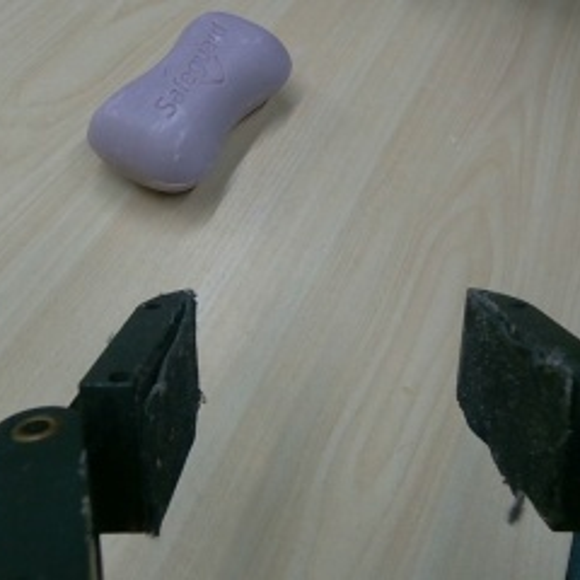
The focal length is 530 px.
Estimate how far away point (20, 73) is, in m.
0.241
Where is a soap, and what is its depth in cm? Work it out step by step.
Location: (189, 100)
Edges: (152, 67), (228, 131)
Span in the image = √((228 - 152)² + (131 - 67)²) = 99 px
Actual span ≈ 3.9 cm
Depth = focal length · actual span / span in the image = 530 · 3.9 / 99 = 20.9 cm
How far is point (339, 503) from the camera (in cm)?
16.3
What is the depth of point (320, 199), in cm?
22.2
